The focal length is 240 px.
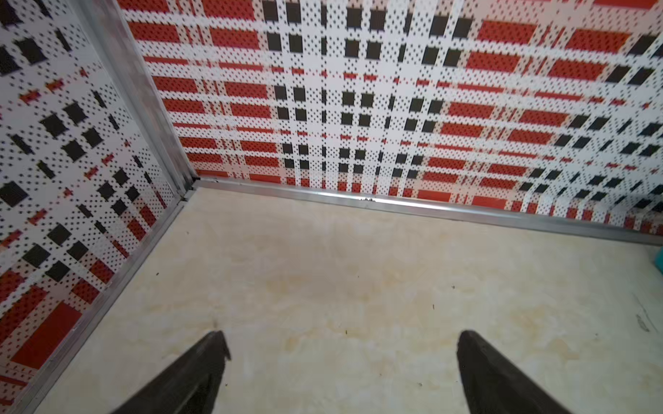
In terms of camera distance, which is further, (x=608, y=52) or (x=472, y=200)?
(x=472, y=200)

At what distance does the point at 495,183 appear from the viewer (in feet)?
1.548

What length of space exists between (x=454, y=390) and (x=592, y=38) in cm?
44.1

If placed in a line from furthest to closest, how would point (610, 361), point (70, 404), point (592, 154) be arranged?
1. point (592, 154)
2. point (610, 361)
3. point (70, 404)

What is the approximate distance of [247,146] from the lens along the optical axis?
0.471m

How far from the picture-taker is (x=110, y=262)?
0.395 metres

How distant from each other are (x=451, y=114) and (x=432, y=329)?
1.004ft

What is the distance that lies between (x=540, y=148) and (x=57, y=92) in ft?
2.295

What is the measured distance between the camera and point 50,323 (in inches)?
12.76

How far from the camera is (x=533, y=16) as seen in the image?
11.45 inches

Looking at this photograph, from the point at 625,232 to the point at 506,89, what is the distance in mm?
377

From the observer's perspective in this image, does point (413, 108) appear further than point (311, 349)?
Yes

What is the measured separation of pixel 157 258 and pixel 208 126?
22.6 cm

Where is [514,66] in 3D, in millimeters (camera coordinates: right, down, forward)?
(255, -183, 331)

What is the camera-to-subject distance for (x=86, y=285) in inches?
14.31

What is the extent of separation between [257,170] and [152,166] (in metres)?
0.181

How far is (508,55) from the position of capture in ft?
1.059

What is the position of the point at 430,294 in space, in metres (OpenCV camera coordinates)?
(0.144, 0.119, 0.352)

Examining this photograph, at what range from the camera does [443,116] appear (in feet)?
1.284

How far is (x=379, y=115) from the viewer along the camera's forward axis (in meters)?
0.404

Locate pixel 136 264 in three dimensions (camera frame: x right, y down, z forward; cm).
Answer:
(-29.6, 8.2, 37.9)

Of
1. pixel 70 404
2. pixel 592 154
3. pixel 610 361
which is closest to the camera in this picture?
pixel 70 404

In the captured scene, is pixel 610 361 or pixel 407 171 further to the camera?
pixel 407 171
